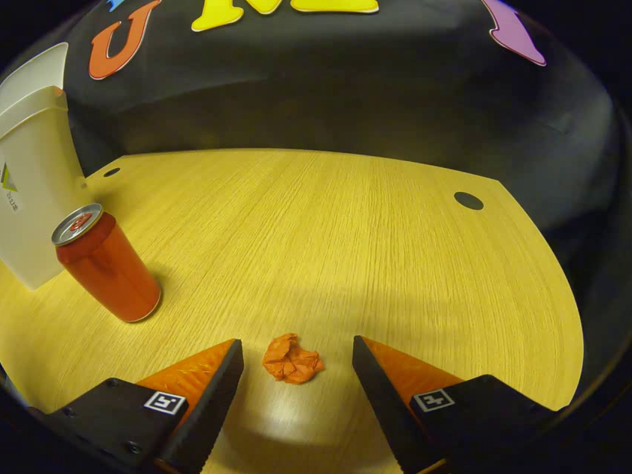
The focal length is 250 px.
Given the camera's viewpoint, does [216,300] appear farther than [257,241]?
No

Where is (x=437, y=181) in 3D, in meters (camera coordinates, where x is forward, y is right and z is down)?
(0.400, 0.232, -0.118)

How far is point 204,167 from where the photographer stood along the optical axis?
0.431 meters

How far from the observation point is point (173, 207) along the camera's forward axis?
321 millimetres

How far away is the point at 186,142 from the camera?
497mm

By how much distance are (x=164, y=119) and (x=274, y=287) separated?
0.552 metres

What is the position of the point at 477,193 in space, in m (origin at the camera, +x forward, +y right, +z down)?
(0.375, 0.312, -0.095)

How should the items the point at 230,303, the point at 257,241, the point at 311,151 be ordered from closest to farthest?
the point at 230,303 < the point at 257,241 < the point at 311,151

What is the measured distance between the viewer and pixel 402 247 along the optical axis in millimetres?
264

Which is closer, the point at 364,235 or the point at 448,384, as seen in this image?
the point at 448,384

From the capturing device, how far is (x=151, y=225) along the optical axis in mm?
286

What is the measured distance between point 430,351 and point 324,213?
0.224m

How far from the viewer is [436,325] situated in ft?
0.606

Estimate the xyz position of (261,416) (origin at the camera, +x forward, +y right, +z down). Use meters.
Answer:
(0.122, -0.036, 0.148)

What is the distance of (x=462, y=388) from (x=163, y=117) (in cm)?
69.8

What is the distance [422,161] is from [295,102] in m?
0.295

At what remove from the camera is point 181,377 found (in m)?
0.085

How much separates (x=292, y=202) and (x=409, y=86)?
321mm

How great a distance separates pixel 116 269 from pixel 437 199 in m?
0.424

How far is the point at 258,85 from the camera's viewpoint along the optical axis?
0.360 metres

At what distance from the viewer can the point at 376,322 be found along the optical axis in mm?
191

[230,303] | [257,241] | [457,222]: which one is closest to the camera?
[230,303]

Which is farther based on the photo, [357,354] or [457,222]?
[457,222]
